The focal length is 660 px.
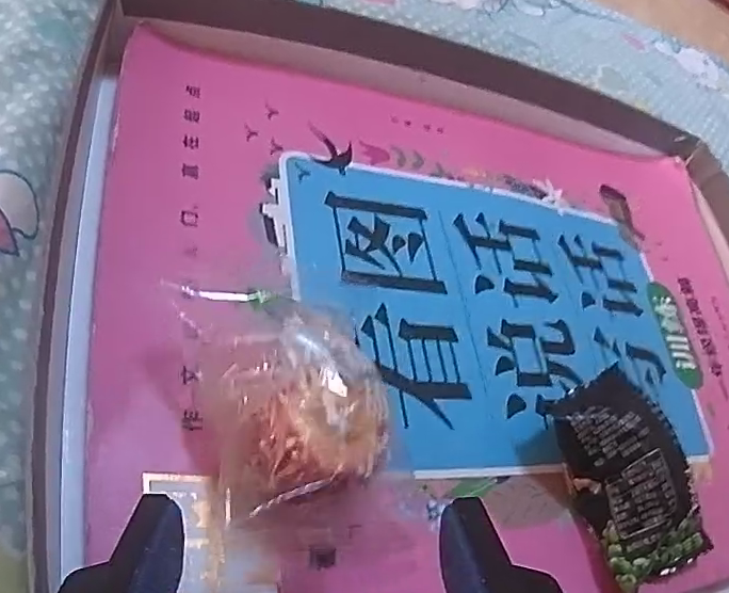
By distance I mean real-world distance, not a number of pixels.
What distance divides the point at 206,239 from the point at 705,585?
0.669 ft

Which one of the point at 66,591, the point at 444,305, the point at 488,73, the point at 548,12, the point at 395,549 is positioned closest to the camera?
the point at 66,591

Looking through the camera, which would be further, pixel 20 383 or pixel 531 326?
pixel 531 326

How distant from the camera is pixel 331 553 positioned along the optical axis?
0.153 meters

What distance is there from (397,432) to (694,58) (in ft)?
1.531

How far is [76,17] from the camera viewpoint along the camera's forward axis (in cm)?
21.3

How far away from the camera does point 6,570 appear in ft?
0.386

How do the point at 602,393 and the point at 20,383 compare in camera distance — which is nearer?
the point at 20,383

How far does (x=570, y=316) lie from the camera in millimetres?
237

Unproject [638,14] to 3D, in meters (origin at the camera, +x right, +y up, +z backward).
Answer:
(0.232, 0.238, -0.483)

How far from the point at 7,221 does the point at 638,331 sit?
230 millimetres

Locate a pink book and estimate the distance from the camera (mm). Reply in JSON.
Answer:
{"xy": [214, 210], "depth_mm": 197}

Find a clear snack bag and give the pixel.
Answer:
[305, 407]

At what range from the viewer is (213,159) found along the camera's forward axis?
20.7 centimetres

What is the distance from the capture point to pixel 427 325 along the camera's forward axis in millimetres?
206

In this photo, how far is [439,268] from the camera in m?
0.223

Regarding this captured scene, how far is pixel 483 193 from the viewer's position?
0.255 m

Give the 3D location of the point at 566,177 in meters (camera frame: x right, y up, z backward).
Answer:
(0.093, 0.055, -0.289)

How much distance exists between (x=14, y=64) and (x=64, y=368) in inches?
4.59
